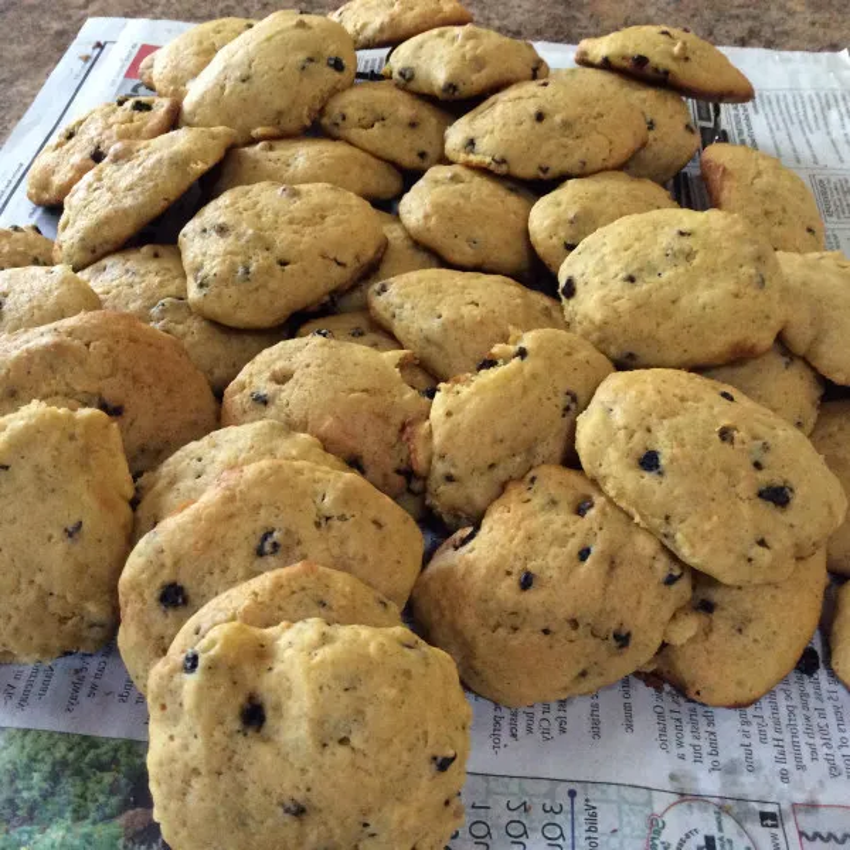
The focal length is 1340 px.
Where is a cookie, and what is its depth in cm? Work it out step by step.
Location: (259, 544)
Endpoints: (118, 590), (395, 505)
Span in the image = sqrt((395 - 118)^2 + (590 - 505)^2) = 290 px
Physical span ≈ 7.2 cm
Distance = focal length * physical span / span in the image = 1340 * 7.2 / 290 = 33.3 cm
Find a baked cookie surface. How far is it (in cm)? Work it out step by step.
Location: (548, 591)
Endpoints: (421, 622), (679, 563)
Span in the image = sqrt((679 - 421)^2 + (622 - 563)^2) = 265 px
Physical span ≈ 6.8 cm
Distance = focal length * physical span / span in the image = 1340 * 6.8 / 265 = 34.4 cm
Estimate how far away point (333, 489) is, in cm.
34.0
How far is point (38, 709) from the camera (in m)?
0.356
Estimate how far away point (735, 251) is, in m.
0.385
